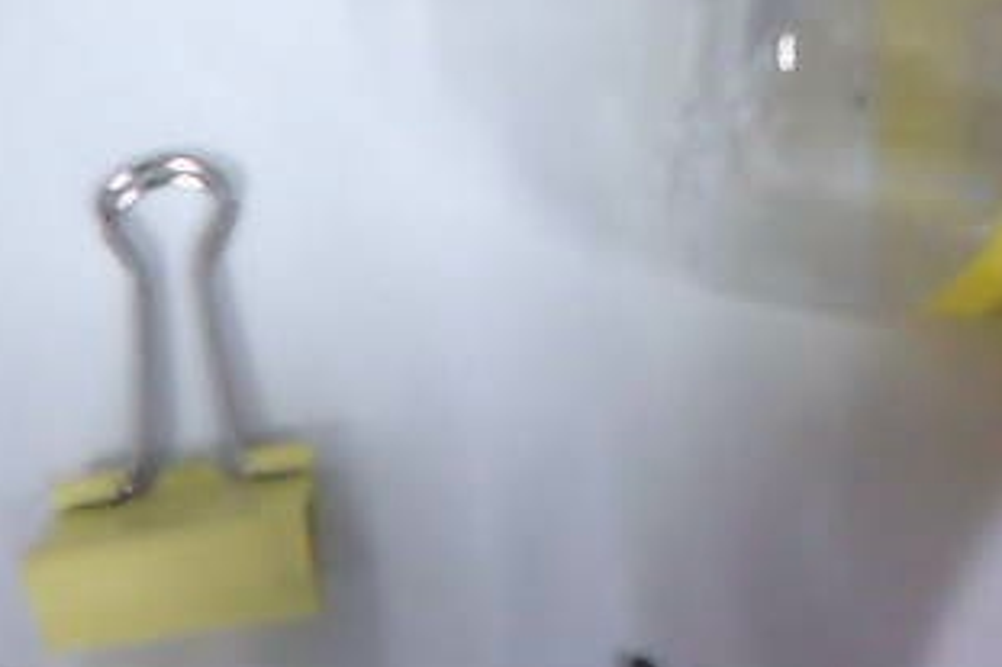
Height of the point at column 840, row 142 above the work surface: 40 millimeters
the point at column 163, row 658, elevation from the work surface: 0 millimeters
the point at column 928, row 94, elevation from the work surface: 45 millimeters
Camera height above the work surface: 150 millimeters
